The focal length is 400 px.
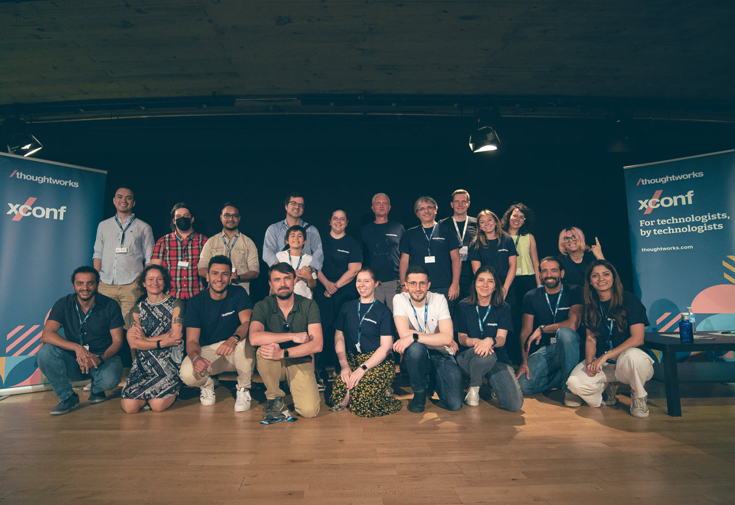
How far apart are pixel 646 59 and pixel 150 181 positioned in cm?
543

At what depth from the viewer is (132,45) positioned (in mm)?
3391

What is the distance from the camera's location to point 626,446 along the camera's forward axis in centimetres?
229

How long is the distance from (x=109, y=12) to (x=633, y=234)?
5.62 metres

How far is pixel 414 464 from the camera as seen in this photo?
209cm

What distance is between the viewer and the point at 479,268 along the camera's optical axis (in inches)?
130

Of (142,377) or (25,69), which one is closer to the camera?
(142,377)

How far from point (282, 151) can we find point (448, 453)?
3871 millimetres

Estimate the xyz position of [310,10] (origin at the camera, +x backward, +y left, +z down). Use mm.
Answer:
(-2990, 429, -1818)

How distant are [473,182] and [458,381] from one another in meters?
2.74

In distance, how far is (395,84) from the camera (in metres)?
4.14

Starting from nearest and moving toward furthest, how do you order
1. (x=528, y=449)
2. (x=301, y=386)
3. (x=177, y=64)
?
1. (x=528, y=449)
2. (x=301, y=386)
3. (x=177, y=64)

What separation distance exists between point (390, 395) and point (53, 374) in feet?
8.68

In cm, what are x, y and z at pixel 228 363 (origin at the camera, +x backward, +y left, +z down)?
(-331, 115, 92)

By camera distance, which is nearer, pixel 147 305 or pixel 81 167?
pixel 147 305

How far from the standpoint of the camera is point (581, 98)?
4.47 meters

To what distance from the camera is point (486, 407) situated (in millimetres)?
3105

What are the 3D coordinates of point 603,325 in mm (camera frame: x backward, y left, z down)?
(-3119, -1847, 569)

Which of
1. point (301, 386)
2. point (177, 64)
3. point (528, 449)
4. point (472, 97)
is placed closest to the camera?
point (528, 449)

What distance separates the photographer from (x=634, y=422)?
270cm

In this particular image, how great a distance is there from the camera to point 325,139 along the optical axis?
16.0ft

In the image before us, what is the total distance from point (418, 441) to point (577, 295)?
1.95 m

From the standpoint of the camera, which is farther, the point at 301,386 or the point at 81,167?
the point at 81,167
